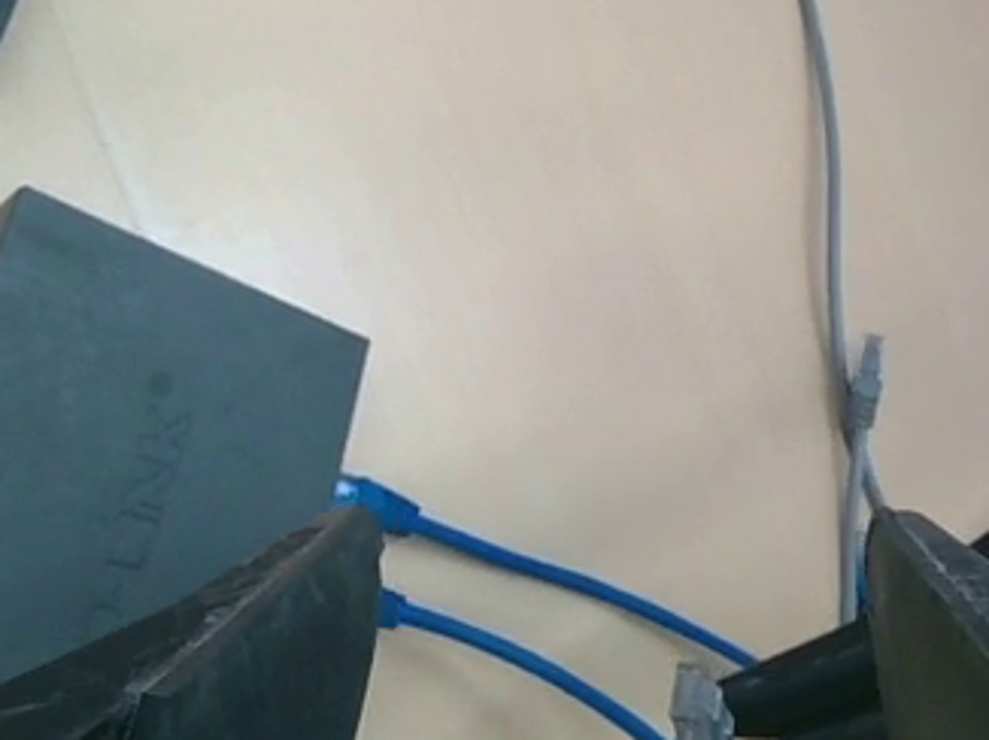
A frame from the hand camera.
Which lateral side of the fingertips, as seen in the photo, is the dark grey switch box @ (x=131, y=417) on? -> left
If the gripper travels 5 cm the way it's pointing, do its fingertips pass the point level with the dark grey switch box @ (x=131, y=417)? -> No.
